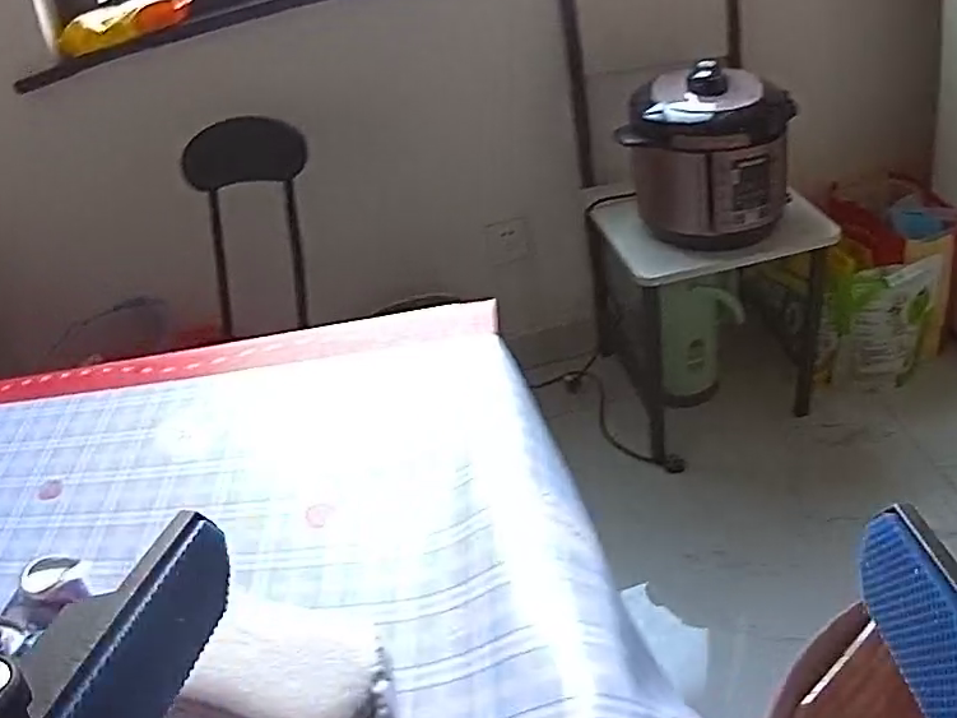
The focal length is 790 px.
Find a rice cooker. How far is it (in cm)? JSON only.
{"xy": [707, 128], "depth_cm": 118.6}
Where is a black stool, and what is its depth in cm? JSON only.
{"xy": [240, 151], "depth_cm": 124.0}
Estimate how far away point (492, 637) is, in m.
0.397
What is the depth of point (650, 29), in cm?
148.3
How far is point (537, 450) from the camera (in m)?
0.545
